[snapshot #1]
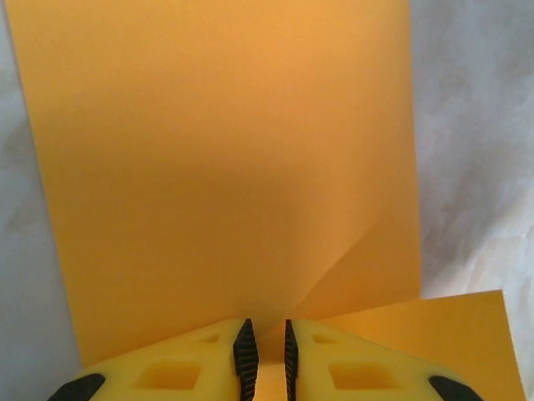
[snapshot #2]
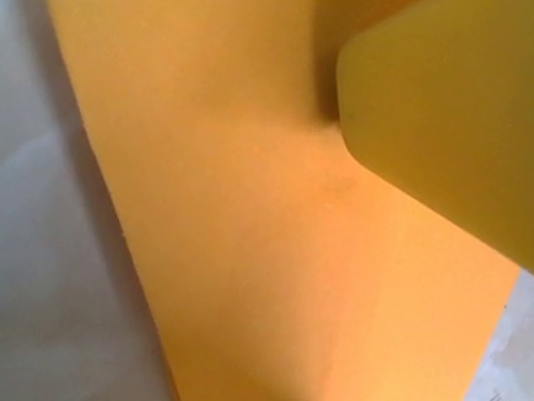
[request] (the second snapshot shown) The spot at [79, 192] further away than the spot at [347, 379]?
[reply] nope
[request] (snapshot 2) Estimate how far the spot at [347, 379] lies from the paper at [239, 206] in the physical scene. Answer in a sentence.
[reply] Measured in 3D, the distance from the paper at [239, 206] to the spot at [347, 379] is 0.038 meters.
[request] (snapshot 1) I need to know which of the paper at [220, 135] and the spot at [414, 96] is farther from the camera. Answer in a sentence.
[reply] From the camera's viewpoint, the farther of the paper at [220, 135] and the spot at [414, 96] is the spot at [414, 96].
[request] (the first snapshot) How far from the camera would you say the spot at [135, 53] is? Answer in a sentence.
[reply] Looking through the camera, the spot at [135, 53] is about 0.071 meters away.
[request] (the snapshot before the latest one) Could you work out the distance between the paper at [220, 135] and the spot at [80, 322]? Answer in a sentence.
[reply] Measured point to point, the paper at [220, 135] and the spot at [80, 322] are 0.046 meters apart.
